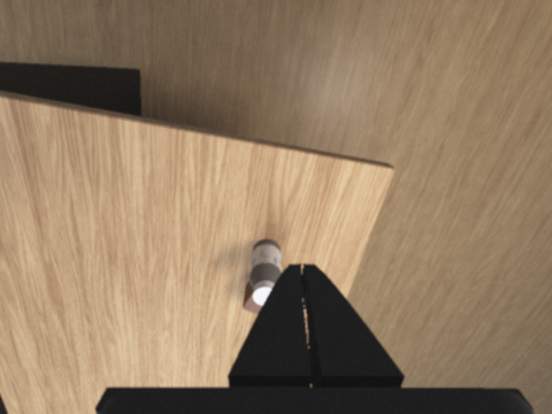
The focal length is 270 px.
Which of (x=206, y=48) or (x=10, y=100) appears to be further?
(x=206, y=48)

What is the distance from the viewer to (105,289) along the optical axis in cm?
47.2

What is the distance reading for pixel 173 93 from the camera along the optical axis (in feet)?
3.45

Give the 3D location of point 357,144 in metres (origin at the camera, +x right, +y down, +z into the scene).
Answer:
(0.344, -0.263, 1.135)

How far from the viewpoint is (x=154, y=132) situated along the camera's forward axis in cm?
36.1

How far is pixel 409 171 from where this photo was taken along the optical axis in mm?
1188

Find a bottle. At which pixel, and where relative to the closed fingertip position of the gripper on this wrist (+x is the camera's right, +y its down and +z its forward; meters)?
(265, 268), offset (-0.026, 0.051, 0.236)

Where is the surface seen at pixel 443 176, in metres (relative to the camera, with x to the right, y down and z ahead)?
(0.756, -0.137, 1.198)

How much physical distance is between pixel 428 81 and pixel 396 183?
0.42 m

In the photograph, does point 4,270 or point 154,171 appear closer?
point 154,171

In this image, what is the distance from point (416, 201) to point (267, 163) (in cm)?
110.3

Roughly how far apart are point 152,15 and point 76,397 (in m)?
1.11

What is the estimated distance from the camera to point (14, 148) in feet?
1.21

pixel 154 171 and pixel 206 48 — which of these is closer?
pixel 154 171

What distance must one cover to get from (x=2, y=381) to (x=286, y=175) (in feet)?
2.32

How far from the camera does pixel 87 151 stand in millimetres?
371

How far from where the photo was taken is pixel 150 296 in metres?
0.48

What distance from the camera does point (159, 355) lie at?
545 mm
